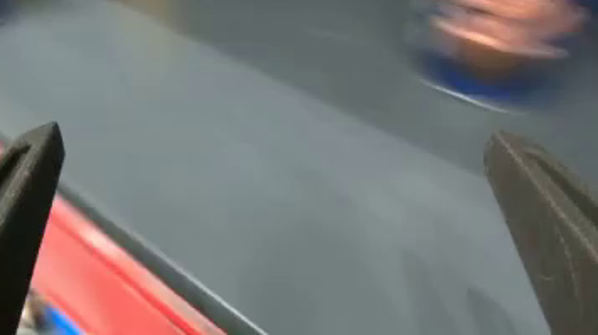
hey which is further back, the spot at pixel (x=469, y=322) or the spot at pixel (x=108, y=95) The spot at pixel (x=108, y=95).
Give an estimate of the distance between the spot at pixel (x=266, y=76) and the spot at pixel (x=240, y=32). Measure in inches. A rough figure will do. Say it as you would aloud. Two inches.
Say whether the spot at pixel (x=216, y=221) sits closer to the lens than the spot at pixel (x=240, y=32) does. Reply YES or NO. YES.
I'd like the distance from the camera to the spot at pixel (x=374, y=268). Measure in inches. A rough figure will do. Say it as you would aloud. Eight inches.
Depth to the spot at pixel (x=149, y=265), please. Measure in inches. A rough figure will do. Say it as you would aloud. Eight inches.
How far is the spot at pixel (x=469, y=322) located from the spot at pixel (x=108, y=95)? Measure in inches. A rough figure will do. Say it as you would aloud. Eight inches.
